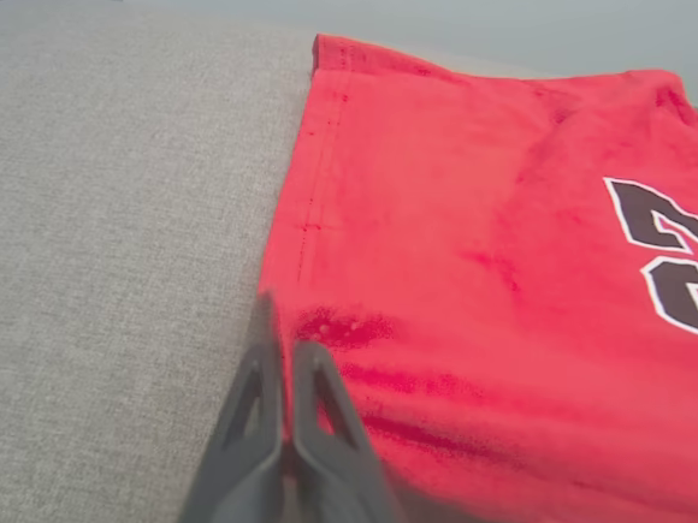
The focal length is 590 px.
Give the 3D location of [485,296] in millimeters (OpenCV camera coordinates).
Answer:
(46, 12, 204)

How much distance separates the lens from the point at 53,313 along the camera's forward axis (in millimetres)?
176

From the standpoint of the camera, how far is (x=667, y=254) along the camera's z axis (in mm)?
241

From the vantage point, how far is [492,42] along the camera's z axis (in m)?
0.734

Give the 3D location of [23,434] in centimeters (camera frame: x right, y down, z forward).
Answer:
(-8.7, 4.6, 14.7)

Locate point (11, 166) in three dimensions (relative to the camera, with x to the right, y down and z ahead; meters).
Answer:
(-0.137, -0.039, 0.231)

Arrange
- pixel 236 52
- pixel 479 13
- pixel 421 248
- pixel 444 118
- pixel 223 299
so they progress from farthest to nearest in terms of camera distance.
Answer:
pixel 479 13 → pixel 236 52 → pixel 444 118 → pixel 421 248 → pixel 223 299

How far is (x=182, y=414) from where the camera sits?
158 mm

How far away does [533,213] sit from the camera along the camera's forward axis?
25.1 cm

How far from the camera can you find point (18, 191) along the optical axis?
0.717 feet

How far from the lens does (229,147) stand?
0.866 ft

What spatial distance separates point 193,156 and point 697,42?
678 millimetres

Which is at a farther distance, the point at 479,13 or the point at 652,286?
the point at 479,13

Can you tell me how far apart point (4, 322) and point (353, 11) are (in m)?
0.652

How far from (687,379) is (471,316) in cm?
6.7

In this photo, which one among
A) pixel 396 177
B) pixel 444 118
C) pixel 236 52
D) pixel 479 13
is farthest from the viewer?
pixel 479 13

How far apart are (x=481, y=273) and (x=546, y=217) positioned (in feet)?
0.171

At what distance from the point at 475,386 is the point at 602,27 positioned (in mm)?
686

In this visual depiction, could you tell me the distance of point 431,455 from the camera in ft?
0.444

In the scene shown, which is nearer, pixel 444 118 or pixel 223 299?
pixel 223 299

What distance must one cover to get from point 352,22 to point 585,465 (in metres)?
0.689

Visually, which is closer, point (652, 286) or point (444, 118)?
point (652, 286)

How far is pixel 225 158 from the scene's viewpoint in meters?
0.257
